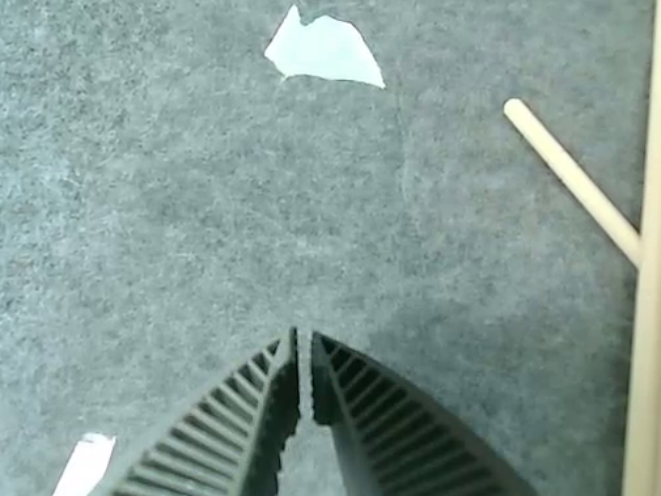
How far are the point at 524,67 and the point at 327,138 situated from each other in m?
0.060

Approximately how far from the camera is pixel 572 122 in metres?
0.160

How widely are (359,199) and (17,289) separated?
4.43 inches

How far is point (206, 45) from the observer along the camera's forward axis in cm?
19.6

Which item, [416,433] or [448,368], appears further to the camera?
[448,368]

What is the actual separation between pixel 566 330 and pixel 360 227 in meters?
0.061

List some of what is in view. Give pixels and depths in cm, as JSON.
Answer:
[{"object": "scrap", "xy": [325, 47], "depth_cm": 18.4}]

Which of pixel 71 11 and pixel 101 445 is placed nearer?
pixel 101 445

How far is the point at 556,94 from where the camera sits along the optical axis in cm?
16.3

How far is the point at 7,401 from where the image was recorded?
182mm

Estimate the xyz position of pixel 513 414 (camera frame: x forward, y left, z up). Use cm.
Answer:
(14.6, -4.6, -4.1)

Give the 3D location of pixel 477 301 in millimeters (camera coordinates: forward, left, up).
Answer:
(155, -39, -14)

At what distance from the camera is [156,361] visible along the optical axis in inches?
6.81

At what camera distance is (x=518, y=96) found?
0.543ft

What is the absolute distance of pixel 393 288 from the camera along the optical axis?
6.33 inches

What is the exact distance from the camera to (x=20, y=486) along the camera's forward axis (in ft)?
0.572

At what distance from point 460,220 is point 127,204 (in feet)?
0.338

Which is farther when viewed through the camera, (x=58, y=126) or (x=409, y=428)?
(x=58, y=126)
